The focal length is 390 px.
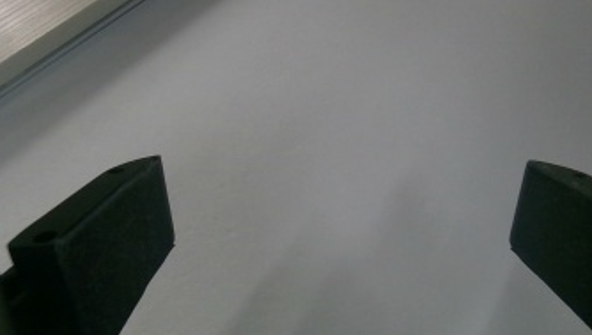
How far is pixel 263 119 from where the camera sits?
18.1 centimetres

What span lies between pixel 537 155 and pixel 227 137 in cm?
13.6

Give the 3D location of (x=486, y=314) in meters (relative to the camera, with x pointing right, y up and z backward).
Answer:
(0.066, -0.051, -0.126)

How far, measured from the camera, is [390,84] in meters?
0.187

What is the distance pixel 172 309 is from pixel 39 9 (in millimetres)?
182

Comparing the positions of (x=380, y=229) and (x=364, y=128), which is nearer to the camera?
(x=380, y=229)

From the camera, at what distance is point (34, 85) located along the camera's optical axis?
205 mm

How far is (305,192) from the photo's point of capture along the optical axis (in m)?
0.158

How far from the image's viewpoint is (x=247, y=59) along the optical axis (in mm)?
204

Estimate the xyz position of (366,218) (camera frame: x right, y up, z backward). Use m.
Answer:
(0.028, -0.020, -0.150)

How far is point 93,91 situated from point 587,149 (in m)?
0.233

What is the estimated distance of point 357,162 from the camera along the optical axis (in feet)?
0.539

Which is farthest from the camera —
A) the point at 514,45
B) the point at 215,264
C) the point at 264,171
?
the point at 514,45

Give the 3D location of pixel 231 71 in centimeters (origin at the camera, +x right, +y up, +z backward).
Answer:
(-3.3, 4.8, -20.0)

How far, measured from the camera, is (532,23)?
0.203 m

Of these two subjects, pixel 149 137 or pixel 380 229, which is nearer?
pixel 380 229

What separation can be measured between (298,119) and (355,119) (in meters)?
0.026

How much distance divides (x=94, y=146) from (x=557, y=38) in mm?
236

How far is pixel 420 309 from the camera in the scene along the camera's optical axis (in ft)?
0.424

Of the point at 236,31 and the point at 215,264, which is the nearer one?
the point at 215,264

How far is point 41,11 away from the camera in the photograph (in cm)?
21.5

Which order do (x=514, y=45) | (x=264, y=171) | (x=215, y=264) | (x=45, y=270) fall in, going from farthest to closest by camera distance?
(x=514, y=45), (x=264, y=171), (x=215, y=264), (x=45, y=270)

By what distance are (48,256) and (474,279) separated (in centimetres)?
12.8
